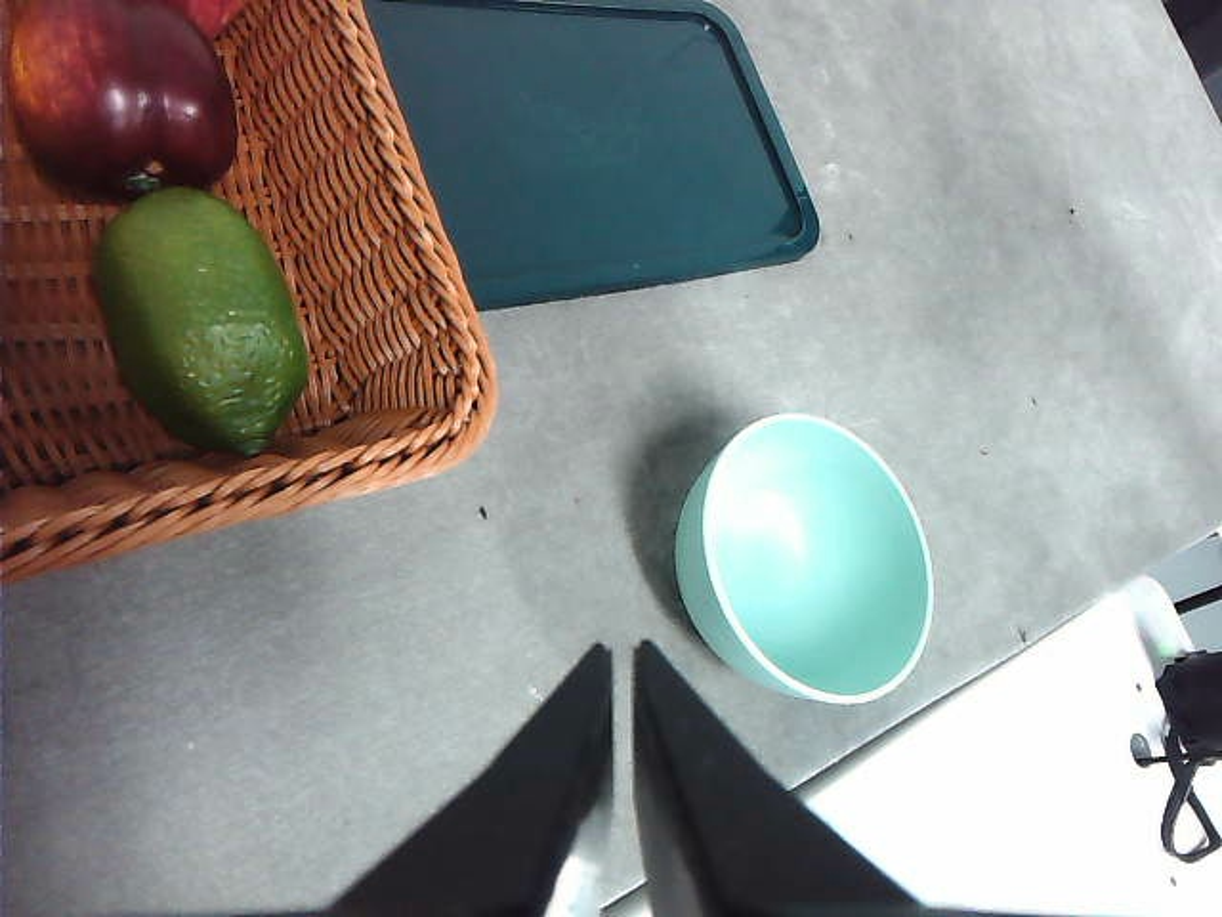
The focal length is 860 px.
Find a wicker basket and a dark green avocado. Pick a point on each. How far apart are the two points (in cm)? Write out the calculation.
Wicker basket: pixel (392, 289), depth ~ 30.8 cm
Dark green avocado: pixel (201, 319), depth ~ 25.5 cm
Offset across the image ~ 4.6 cm
Depth offset = 30.8 - 25.5 = 5.3 cm
Total distance = sqrt(offset across the image**2 + depth offset**2) = sqrt(4.6**2 + 5.3**2) = 7.0 cm
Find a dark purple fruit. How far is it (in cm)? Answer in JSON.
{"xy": [117, 94], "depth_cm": 26.0}
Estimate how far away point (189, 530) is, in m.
0.239
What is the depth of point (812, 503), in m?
0.414
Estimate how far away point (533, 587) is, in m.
0.347
